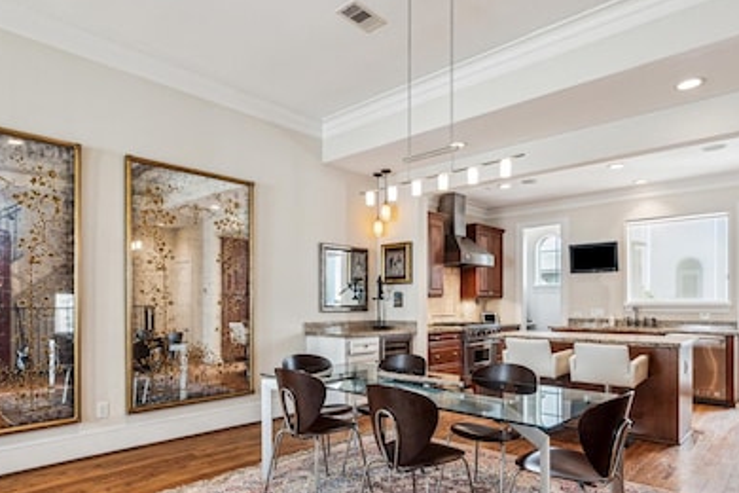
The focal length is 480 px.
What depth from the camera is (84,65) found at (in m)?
3.80

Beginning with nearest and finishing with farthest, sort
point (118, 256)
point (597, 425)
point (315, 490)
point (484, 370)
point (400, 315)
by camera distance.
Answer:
point (597, 425) → point (315, 490) → point (484, 370) → point (118, 256) → point (400, 315)

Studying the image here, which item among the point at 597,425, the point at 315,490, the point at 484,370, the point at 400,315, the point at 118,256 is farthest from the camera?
the point at 400,315

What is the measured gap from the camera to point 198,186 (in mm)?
4318

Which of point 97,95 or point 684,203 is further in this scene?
point 684,203

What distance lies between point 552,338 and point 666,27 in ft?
8.97

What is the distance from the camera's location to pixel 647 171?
20.0ft

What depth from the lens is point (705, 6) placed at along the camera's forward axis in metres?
3.02

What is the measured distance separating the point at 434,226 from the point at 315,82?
9.63ft

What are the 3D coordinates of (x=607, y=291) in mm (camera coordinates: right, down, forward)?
(3427, 690, 6982)

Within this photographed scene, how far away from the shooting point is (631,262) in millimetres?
6878

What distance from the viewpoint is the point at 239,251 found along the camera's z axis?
456cm

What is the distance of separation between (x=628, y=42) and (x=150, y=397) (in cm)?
429

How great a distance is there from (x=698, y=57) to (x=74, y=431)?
4.89 m

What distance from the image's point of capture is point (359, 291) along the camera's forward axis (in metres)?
5.71

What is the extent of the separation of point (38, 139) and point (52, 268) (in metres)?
0.90

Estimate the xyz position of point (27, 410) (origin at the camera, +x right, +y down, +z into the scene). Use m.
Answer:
(-2.37, 1.15, 3.21)

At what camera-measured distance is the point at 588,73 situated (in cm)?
344

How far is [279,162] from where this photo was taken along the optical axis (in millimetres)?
5016

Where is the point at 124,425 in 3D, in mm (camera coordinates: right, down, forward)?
(-1949, 1437, 3675)

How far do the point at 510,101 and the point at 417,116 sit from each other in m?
0.88

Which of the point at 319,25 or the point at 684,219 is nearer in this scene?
the point at 319,25

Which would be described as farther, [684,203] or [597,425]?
[684,203]
